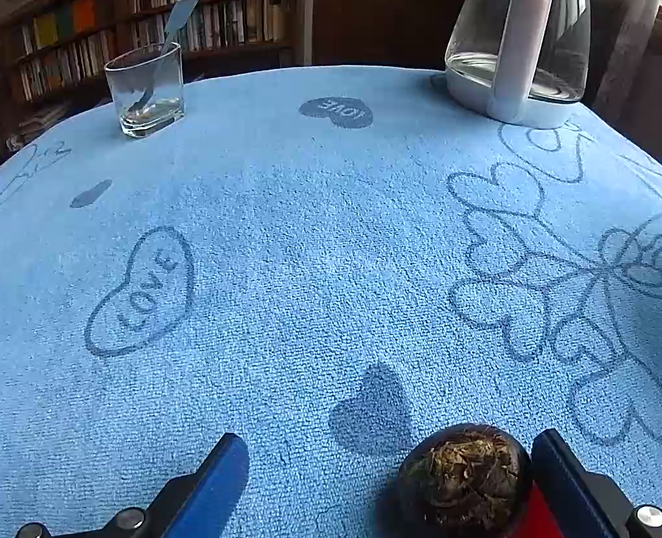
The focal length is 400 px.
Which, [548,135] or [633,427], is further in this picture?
[548,135]

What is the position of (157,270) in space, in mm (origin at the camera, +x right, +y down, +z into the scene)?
(-91, -2, 194)

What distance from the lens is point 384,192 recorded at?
23.7cm

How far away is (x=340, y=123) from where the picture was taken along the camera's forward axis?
0.32 meters

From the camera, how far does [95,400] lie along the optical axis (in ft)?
0.46

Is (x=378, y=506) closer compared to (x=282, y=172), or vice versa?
(x=378, y=506)

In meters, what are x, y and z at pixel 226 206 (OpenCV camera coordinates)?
(-0.063, -0.038, 0.229)

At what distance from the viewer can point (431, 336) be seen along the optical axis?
0.531ft

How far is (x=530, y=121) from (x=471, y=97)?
0.206ft

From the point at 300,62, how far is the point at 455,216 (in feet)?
5.77

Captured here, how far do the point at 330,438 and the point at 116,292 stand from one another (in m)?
0.13

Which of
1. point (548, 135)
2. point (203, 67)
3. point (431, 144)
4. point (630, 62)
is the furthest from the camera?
point (203, 67)

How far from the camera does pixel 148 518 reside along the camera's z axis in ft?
0.22

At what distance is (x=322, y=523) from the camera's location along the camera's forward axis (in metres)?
0.11

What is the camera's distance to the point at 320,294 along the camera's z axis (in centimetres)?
18.0

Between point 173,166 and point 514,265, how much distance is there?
23.7cm

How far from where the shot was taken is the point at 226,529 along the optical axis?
107mm

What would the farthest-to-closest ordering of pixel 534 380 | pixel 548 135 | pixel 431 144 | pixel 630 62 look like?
pixel 630 62 > pixel 548 135 > pixel 431 144 > pixel 534 380

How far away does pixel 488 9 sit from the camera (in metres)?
0.32

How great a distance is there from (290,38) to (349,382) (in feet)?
5.85

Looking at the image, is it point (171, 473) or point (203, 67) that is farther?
point (203, 67)

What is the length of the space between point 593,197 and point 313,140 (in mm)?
214

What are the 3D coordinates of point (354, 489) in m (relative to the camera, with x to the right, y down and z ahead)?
(0.006, 0.072, 0.117)
